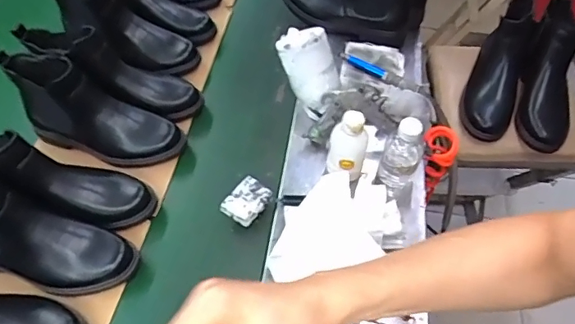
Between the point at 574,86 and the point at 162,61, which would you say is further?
the point at 574,86

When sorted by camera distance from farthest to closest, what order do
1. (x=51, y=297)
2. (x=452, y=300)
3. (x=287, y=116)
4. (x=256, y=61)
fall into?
1. (x=256, y=61)
2. (x=287, y=116)
3. (x=51, y=297)
4. (x=452, y=300)

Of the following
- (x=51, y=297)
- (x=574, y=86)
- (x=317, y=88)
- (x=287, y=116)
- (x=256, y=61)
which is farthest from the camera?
(x=574, y=86)

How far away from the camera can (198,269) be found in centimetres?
73.9

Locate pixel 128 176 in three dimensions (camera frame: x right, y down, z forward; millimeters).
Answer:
(-250, 22, 764)

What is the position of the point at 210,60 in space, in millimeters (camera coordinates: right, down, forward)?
(-157, -209, 965)

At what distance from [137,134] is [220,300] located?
0.59 metres

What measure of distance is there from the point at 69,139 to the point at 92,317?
0.31 metres

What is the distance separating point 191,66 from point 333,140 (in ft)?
1.25

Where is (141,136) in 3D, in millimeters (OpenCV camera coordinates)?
(-248, -45, 820)

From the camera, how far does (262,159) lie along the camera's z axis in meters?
0.84

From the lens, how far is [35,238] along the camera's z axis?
0.67 m

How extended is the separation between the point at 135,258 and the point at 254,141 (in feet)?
0.94

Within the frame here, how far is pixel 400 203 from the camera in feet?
2.54

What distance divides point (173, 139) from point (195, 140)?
0.06 meters

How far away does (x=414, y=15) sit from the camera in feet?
3.04

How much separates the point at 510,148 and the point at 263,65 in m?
0.51

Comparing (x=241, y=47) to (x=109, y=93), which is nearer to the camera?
(x=109, y=93)

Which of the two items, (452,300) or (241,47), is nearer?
(452,300)

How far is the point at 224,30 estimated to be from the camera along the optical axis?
101.9cm

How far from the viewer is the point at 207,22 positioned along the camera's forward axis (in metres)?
0.95

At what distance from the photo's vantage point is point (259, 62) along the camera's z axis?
3.177 ft

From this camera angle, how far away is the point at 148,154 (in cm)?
81.2
